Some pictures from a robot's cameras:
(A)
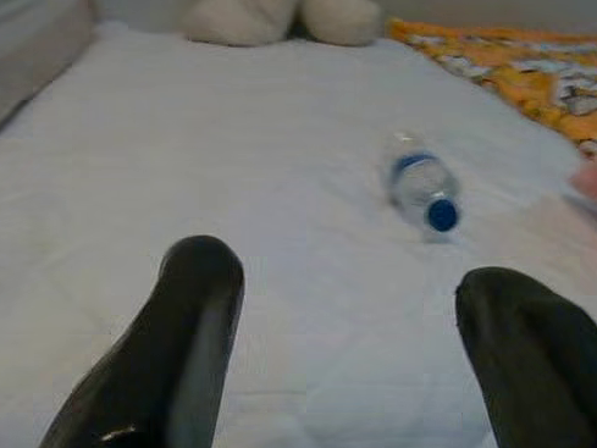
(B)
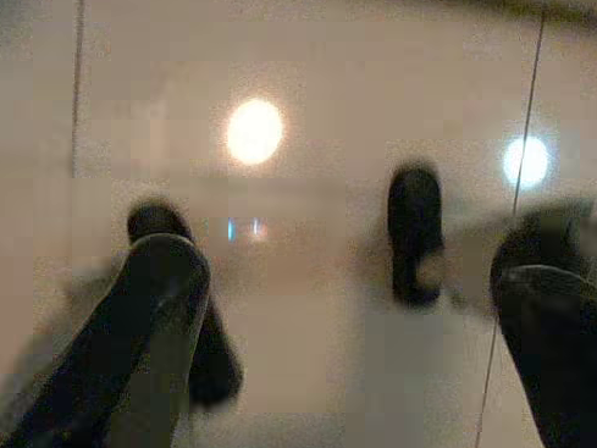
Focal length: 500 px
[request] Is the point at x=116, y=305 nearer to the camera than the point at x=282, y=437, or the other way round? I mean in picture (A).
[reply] point at x=282, y=437
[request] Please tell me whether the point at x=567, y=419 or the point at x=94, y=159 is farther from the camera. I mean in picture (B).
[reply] point at x=94, y=159
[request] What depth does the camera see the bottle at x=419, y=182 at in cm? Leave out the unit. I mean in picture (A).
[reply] 50.0
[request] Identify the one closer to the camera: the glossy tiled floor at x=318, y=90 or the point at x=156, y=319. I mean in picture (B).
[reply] point at x=156, y=319
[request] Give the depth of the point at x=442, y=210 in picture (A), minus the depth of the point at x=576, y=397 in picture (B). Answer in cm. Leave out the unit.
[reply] 38.5
